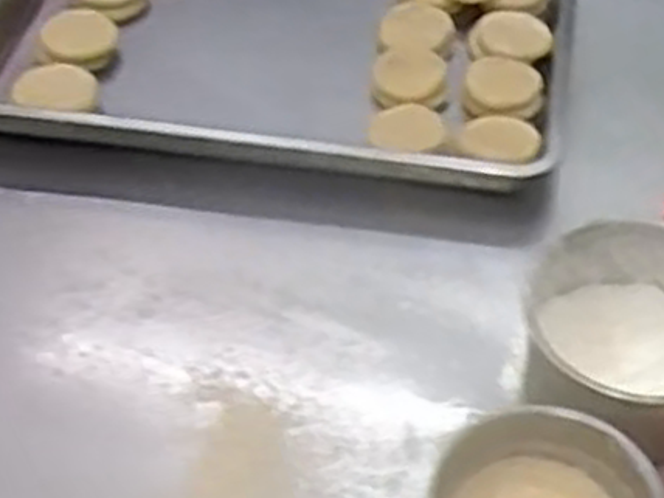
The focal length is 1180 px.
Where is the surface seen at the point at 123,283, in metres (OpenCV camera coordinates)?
(-0.141, 0.024, 0.840)

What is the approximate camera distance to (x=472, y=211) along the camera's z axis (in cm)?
87.6

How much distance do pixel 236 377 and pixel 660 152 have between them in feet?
1.220

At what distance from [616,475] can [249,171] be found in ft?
1.220

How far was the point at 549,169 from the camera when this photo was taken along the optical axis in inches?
33.85

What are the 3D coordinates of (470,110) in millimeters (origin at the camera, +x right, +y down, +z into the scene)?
(112, -110, 946)

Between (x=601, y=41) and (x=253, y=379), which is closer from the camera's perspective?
(x=253, y=379)

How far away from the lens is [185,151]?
901 millimetres

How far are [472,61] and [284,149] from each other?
0.187m

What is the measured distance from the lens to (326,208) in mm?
878

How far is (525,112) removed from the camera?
3.081 feet

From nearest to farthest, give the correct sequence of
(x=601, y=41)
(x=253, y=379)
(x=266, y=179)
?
(x=253, y=379) < (x=266, y=179) < (x=601, y=41)

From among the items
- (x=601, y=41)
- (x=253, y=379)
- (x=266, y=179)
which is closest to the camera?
(x=253, y=379)

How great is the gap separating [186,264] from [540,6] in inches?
15.28

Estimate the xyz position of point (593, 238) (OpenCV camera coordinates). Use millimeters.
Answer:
(173, -8, 770)

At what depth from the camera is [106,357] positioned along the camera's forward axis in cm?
81.2

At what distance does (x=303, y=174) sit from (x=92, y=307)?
0.181 metres

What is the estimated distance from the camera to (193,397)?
788 mm

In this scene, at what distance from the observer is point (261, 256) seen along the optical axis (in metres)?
0.853

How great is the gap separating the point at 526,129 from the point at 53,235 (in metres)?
0.360

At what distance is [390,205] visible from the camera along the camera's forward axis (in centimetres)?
88.2

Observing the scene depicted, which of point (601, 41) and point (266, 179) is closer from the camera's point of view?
point (266, 179)
